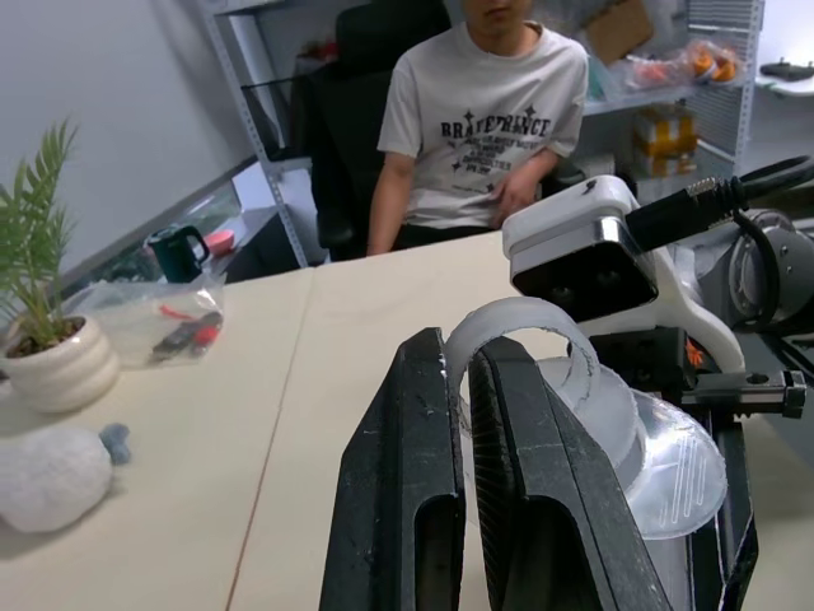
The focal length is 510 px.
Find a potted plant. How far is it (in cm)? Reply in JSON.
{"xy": [57, 359], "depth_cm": 49.6}
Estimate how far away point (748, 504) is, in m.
0.14
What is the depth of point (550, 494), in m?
0.06
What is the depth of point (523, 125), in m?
1.09
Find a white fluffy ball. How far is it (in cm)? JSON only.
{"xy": [57, 471], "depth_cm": 36.9}
